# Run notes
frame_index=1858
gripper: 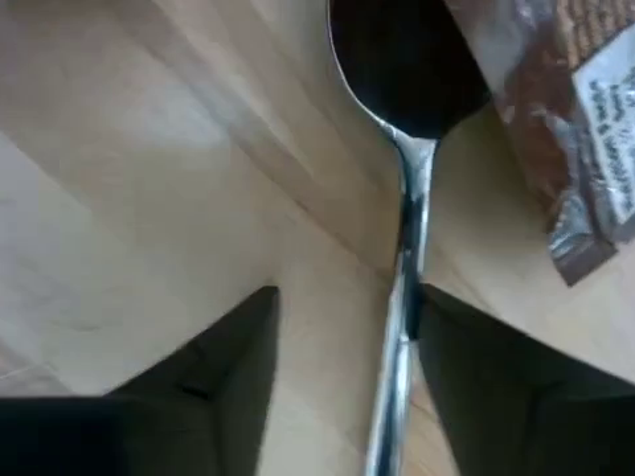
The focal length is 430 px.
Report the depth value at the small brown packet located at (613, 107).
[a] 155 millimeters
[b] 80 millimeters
b
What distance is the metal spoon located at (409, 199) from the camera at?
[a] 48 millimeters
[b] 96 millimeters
b
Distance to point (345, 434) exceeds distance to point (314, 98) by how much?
34 millimeters.
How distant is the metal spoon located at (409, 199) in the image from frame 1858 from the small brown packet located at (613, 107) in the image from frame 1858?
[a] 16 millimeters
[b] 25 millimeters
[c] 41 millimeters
c
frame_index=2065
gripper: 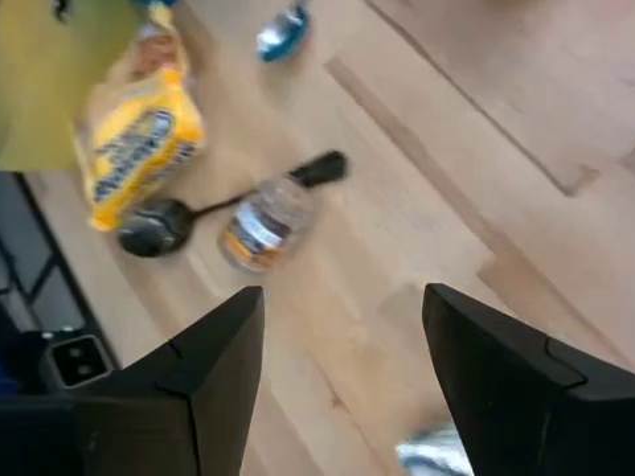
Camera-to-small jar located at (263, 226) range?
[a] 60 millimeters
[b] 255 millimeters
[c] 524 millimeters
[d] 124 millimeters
b
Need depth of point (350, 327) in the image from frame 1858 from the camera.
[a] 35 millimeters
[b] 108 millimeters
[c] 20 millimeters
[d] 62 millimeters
b
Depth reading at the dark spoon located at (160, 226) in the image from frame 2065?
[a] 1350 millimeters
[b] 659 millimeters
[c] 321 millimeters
c
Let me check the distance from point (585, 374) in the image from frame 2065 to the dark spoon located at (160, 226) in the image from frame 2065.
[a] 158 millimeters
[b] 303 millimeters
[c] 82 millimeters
b
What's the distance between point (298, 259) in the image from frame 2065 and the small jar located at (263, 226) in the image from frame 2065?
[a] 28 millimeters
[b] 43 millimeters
b
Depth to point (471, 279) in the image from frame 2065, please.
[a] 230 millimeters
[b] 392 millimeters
a
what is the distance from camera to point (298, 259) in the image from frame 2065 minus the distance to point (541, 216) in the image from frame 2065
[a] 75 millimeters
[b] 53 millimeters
a
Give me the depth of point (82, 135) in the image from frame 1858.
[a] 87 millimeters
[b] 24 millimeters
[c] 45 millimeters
a
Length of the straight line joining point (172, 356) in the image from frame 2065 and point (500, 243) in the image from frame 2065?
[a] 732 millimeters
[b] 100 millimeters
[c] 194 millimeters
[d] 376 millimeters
c
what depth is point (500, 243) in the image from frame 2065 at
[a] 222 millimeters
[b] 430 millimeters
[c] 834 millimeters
a
